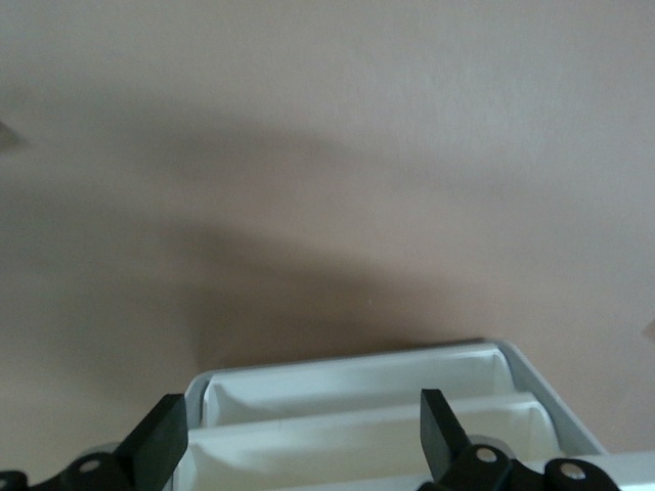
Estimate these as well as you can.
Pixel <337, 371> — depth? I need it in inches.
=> 13.4
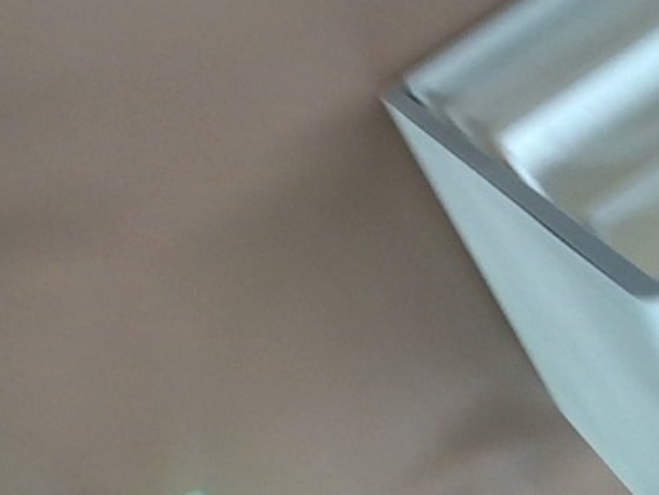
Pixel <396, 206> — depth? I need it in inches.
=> 23.4
